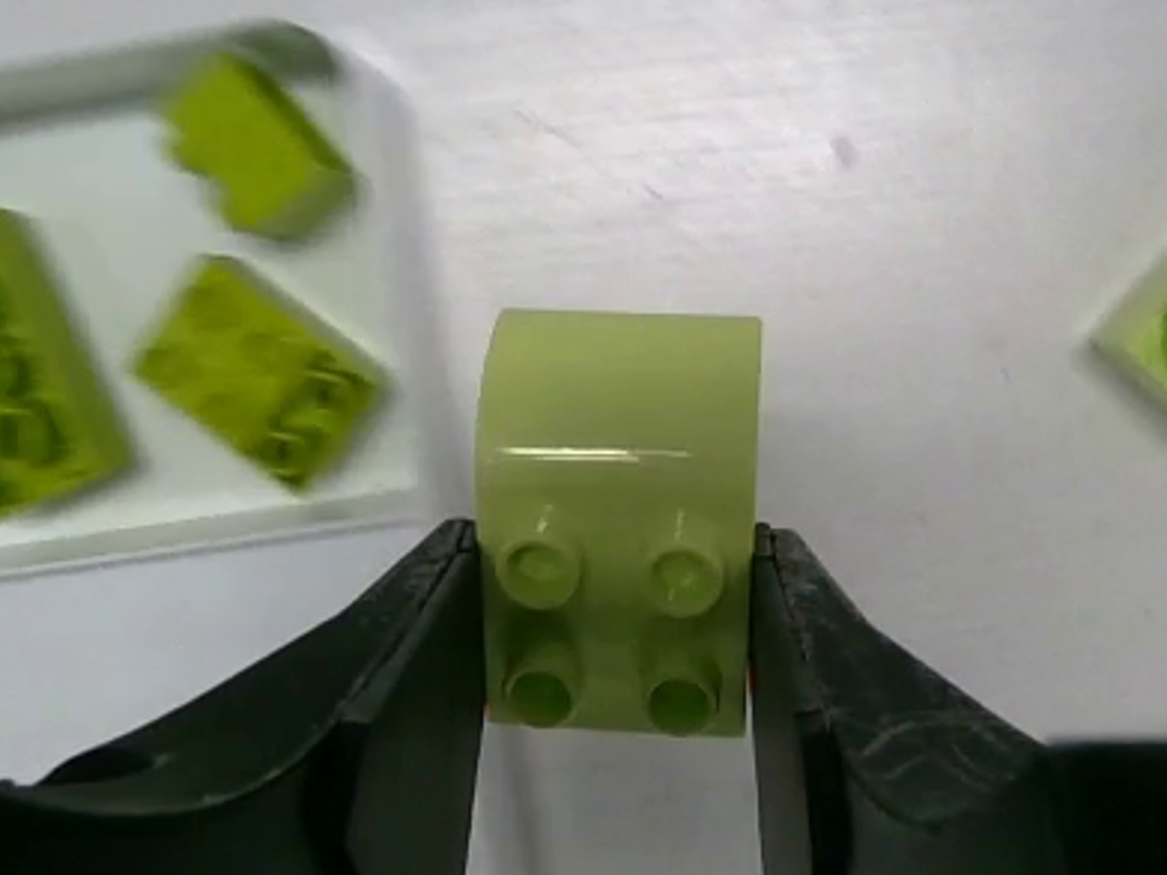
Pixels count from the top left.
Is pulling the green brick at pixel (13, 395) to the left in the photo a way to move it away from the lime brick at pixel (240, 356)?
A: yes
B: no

A

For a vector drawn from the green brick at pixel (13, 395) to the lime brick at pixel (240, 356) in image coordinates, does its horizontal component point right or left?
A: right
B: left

A

